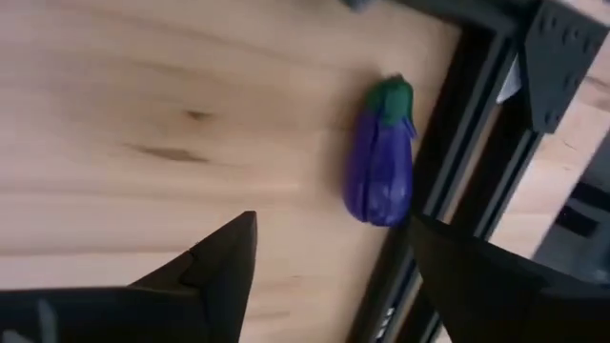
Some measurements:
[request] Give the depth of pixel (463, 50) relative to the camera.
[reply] Looks like 17.7 centimetres.
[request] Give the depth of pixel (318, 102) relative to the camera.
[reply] Looks like 16.0 centimetres.
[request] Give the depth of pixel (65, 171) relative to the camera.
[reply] Looks like 12.9 centimetres.
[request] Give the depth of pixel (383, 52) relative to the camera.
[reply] Looks like 16.3 centimetres.
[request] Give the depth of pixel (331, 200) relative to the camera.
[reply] Looks like 18.9 centimetres.
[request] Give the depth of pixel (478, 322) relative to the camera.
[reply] Looks like 7.4 centimetres.
